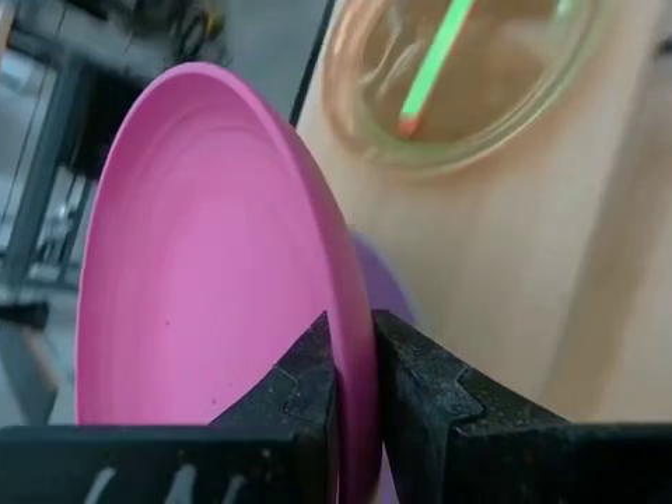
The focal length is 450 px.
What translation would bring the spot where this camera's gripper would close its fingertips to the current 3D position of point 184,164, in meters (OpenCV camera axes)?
(-0.065, -0.055, 0.066)

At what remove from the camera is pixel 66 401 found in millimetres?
2575

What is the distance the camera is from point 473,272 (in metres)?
0.23

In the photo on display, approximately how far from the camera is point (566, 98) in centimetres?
21.6

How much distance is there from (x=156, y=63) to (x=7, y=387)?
8.403 ft

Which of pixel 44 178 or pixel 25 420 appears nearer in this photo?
pixel 44 178

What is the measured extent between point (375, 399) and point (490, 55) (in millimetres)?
209

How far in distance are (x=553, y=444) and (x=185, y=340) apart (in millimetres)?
166

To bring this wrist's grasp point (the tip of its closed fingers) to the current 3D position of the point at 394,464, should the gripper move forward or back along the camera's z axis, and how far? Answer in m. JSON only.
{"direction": "back", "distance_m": 0.025}

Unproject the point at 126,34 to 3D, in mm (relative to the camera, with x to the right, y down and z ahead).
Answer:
(-1313, -1365, 2774)

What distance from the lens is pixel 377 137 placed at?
26.1cm

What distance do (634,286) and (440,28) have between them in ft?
0.69

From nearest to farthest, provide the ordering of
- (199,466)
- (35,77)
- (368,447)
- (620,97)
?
1. (199,466)
2. (368,447)
3. (620,97)
4. (35,77)

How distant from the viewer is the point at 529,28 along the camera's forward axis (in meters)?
0.23

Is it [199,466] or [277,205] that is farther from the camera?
[277,205]

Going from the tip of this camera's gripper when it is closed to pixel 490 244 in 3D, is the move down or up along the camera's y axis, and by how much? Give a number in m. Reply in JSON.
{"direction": "up", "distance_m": 0.024}

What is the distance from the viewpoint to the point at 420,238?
0.25 meters

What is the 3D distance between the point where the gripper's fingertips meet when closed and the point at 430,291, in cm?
13.6

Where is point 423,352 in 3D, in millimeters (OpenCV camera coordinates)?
(15, 18, 81)

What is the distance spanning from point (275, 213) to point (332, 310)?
0.07m

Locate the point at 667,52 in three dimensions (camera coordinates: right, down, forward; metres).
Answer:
(0.229, -0.138, 0.323)

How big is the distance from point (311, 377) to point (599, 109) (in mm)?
200

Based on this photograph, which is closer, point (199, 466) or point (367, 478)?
point (199, 466)

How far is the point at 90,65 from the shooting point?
2.00 metres

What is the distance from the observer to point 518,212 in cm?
22.0

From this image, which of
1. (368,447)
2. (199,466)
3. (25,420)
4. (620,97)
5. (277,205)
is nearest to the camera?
(199,466)

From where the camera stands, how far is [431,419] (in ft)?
0.21
